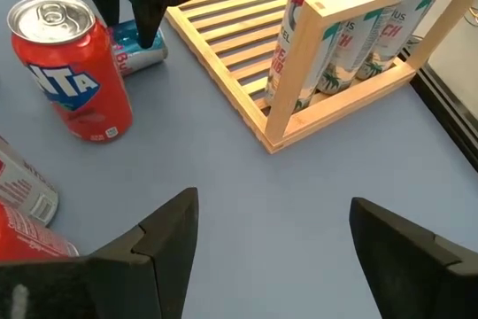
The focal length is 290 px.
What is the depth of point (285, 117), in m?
0.27
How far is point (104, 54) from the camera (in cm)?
22.6
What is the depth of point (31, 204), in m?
0.22
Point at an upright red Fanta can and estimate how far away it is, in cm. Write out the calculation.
Location: (73, 75)
Opposite edges: (38, 85), (112, 44)
Size in the image = sqrt((112 - 38)^2 + (85 - 44)^2) = 85 px
Physical size: about 6.5 cm
Depth = focal length * physical size / size in the image = 290 * 6.5 / 85 = 22.2 cm
